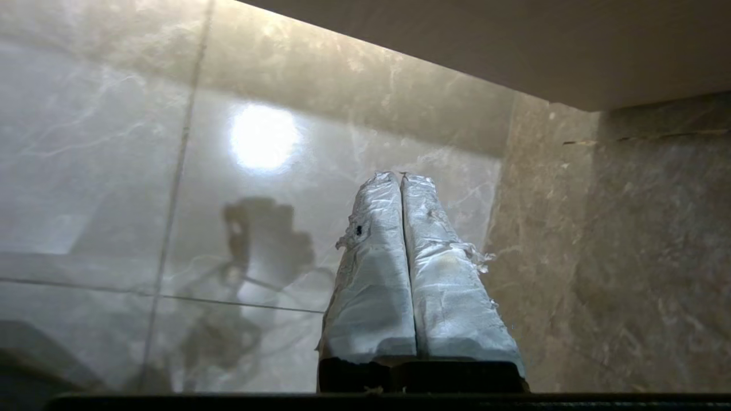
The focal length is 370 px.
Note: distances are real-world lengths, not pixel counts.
Euclidean the spot at pixel column 426, row 163–the spot at pixel column 80, row 210: 56.8 cm.
Distance (the spot at pixel column 198, row 245, the shiny floor at pixel column 113, row 171): 16.7 cm.
front-most of the spot at pixel column 427, row 126, the shiny floor at pixel column 113, row 171: The shiny floor at pixel column 113, row 171.
estimated depth of the spot at pixel column 47, row 186: 53.7 cm.
